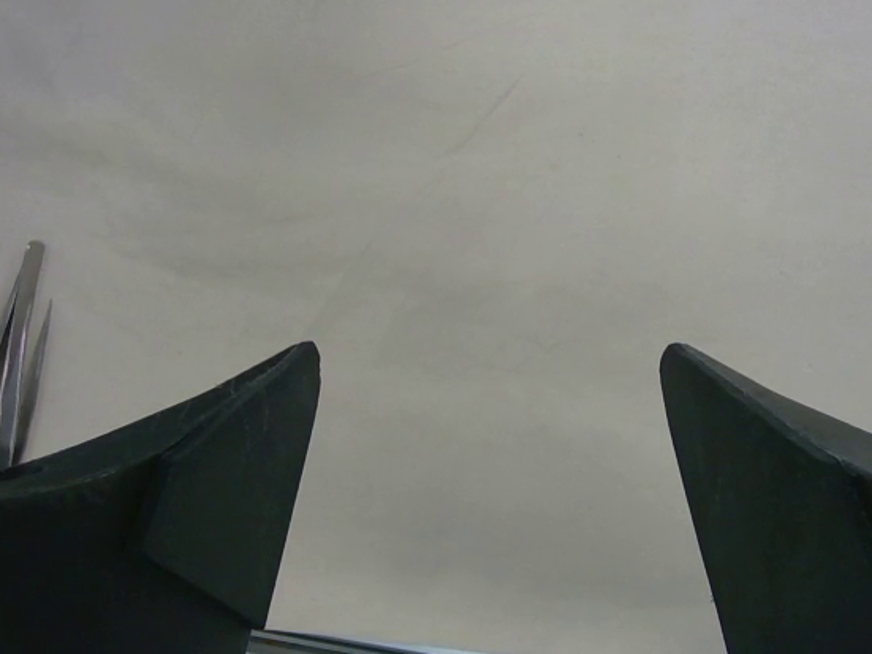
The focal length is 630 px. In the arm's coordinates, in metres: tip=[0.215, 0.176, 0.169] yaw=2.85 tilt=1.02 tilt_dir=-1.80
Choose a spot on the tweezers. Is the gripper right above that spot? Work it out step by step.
Tweezers: at (5, 379)
Where the gripper would land: (524, 366)
Error right in the image ≈ -0.268 m
Error up in the image ≈ -0.006 m
Image right, in the arm's axes = (cos(yaw), sin(yaw)) = (cos(2.85), sin(2.85)) = (-0.958, 0.287)
Image up, in the arm's axes = (-sin(yaw), cos(yaw)) = (-0.287, -0.958)
Move = error right × image right + error up × image up = -0.268 × (-0.958, 0.287) + (-0.006) × (-0.287, -0.958) = (0.258, -0.071) m
New position = tip + move = (0.215, 0.176) + (0.258, -0.071) = (0.473, 0.105) m
Length of the move = √(0.258² + (-0.071)²) = 0.268 m
Lined up (within 0.02 m)? 0.268 ≥ 0.02, so no
